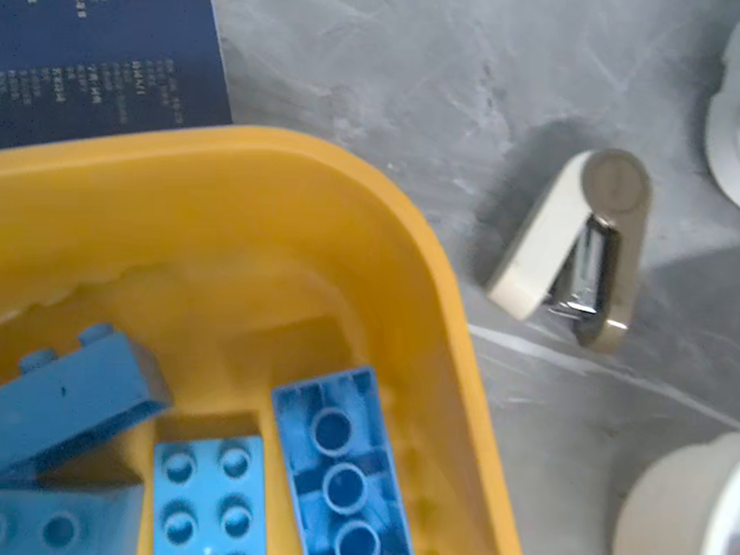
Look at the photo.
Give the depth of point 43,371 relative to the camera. ~15.5 cm.
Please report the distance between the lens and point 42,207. ~15.1 cm.
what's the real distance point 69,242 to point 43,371 ~3.4 cm.
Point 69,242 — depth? ~16.8 cm.
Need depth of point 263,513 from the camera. ~17.1 cm.
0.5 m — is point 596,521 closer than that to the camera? Yep.
